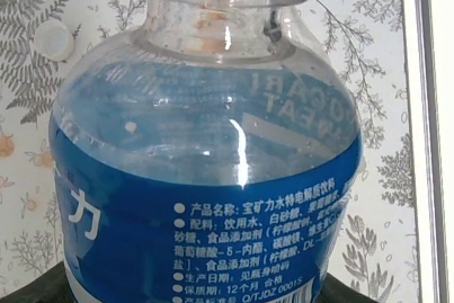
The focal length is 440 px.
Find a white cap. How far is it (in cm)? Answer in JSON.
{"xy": [52, 36], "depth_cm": 37.4}
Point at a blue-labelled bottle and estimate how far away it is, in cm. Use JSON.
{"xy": [205, 132], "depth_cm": 6.8}
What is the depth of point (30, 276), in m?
0.382
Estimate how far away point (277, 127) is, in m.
0.070
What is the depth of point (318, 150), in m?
0.073
